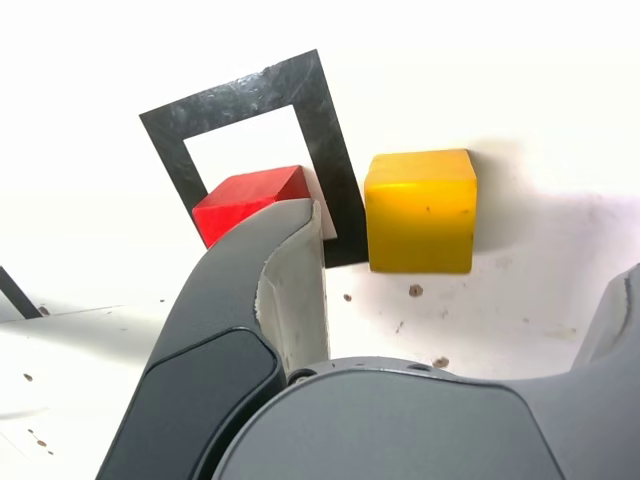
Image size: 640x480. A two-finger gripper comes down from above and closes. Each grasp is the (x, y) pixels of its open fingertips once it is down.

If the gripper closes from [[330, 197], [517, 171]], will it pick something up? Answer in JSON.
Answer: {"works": true}

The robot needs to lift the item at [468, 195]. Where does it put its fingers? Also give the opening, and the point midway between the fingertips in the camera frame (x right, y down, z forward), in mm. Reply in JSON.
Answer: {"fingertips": [[348, 203], [495, 195]], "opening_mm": 63, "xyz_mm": [45, -18, 172]}

